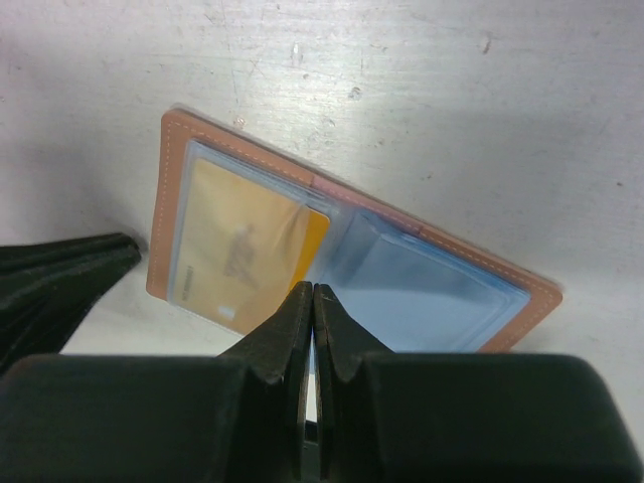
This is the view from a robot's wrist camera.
Q: which one closer to camera, the spot at pixel (384, 48) or the spot at pixel (21, 239)?
A: The spot at pixel (384, 48).
Q: Checking: how far is the spot at pixel (230, 307) from my camera right now?
A: 0.195 m.
Q: How far away from the viewer does the spot at pixel (430, 42) sit?
A: 0.108 m.
